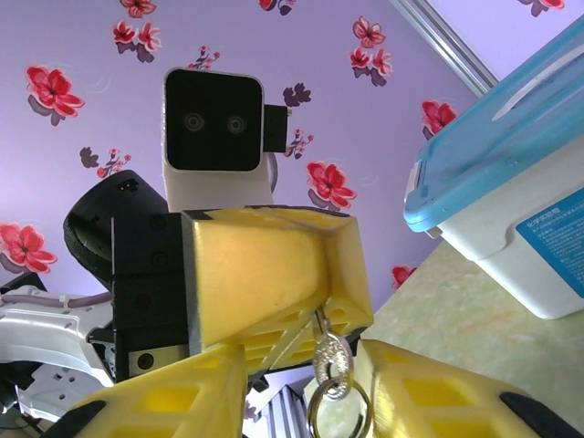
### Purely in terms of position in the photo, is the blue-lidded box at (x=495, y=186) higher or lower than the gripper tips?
The blue-lidded box at (x=495, y=186) is higher in the photo.

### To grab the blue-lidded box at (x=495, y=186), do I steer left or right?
Aligning the TCP with the blue-lidded box at (x=495, y=186) requires a shift to the right.

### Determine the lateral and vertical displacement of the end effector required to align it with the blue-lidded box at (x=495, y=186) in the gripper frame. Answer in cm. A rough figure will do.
To center the blue-lidded box at (x=495, y=186) on the tool axis, the gripper moves 16 centimetres to the right and 2 centimetres down.

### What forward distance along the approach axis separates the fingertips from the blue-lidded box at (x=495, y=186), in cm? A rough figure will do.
Depth-wise, along the approach, the blue-lidded box at (x=495, y=186) lies in front of the fingers by 19 centimetres.

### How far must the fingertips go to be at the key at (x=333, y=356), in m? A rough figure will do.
The separation between the fingertips and the key at (x=333, y=356) measures 0.02 metres.

